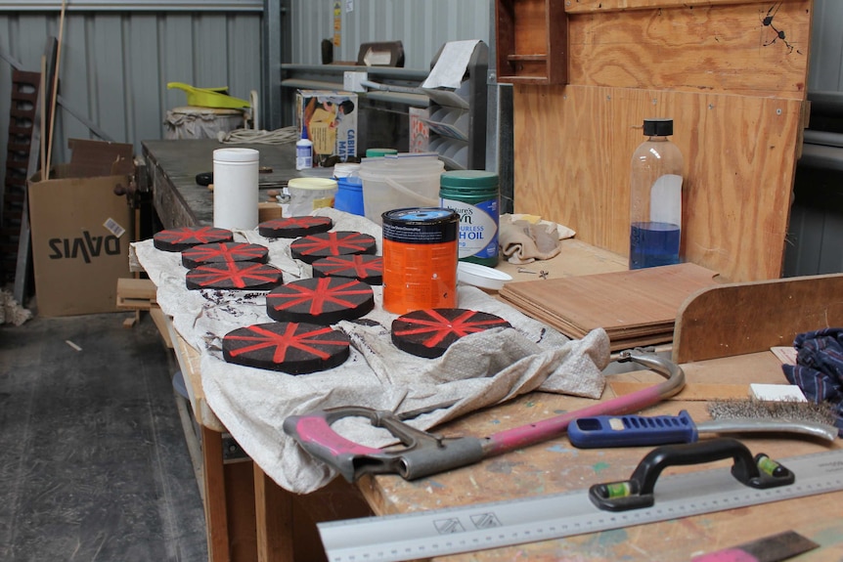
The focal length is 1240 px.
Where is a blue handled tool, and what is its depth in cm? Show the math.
Position in the image: (676, 429)
Opposite edges: (568, 431), (832, 427)
Size in pixels = sqrt((832 - 568)^2 + (431 - 427)^2) = 264 px
Actual size: about 32.2 cm
Depth = focal length * actual size / size in pixels = 1240 * 32.2 / 264 = 151.2 cm
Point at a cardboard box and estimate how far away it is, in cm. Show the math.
Position in the image: (82, 229)
Opposite edges: (68, 315), (94, 141)
Size in pixels = sqrt((94 - 68)^2 + (315 - 141)^2) = 176 px
Actual size: about 68.5 cm
Depth = focal length * actual size / size in pixels = 1240 * 68.5 / 176 = 482.6 cm
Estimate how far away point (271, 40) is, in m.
5.890
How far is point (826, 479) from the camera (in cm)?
142.8
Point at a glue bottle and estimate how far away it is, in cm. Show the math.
Position in the image: (656, 197)
Opposite edges: (652, 266), (658, 119)
Size in pixels = sqrt((658 - 652)^2 + (266 - 119)^2) = 147 px
Actual size: about 25.6 cm
Depth = focal length * actual size / size in pixels = 1240 * 25.6 / 147 = 215.9 cm
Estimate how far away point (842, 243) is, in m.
2.057
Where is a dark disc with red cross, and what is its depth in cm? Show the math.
Position in the image: (287, 347)
Opposite edges: (222, 345), (349, 348)
Size in pixels = sqrt((349 - 222)^2 + (348 - 345)^2) = 127 px
Actual size: about 17.6 cm
Depth = focal length * actual size / size in pixels = 1240 * 17.6 / 127 = 171.8 cm
